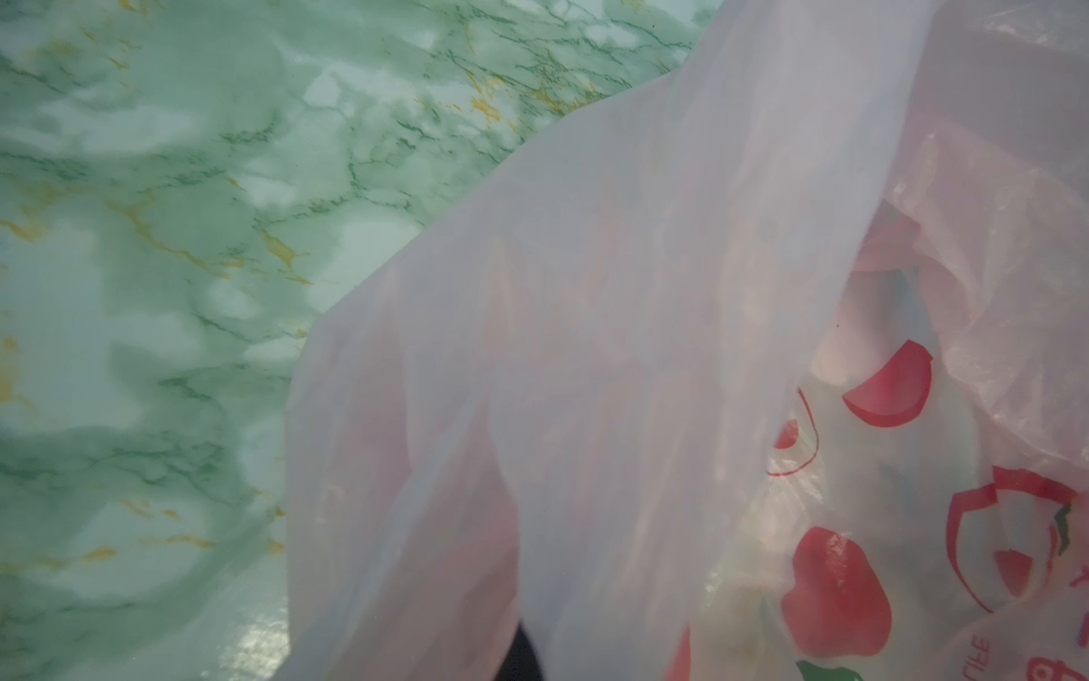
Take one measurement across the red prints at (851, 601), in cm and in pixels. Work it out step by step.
Actual span: about 4.9 cm
Opposite edges: (793, 585), (891, 612)
Apparent span = sqrt((891 - 793)^2 + (612 - 585)^2) = 102 px
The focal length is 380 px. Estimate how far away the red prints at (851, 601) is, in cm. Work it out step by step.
Depth = focal length * actual span / apparent span = 380 * 4.9 / 102 = 18.3 cm
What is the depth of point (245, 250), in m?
0.127
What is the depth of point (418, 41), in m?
0.161
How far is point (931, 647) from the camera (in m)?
0.174
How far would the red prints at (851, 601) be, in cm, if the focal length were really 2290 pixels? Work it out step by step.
Depth = focal length * actual span / apparent span = 2290 * 4.9 / 102 = 110.0 cm
